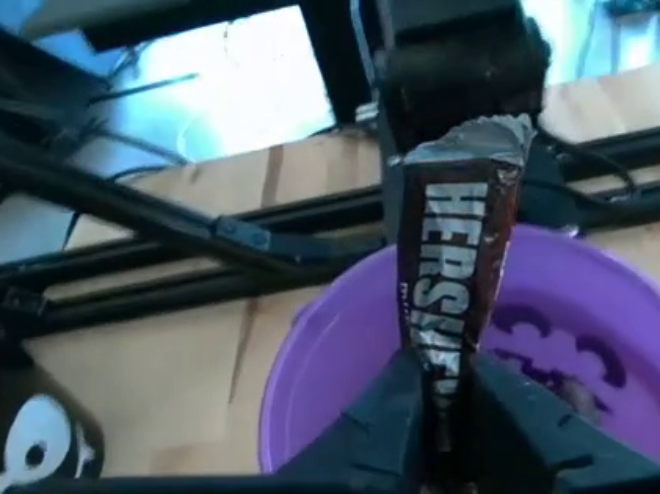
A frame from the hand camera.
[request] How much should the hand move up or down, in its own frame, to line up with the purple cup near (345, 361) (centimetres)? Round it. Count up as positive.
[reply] -5
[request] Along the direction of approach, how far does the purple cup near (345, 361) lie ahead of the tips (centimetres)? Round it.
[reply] 9
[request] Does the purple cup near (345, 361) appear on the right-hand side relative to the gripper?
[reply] no
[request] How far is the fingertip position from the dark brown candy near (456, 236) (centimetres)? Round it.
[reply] 3
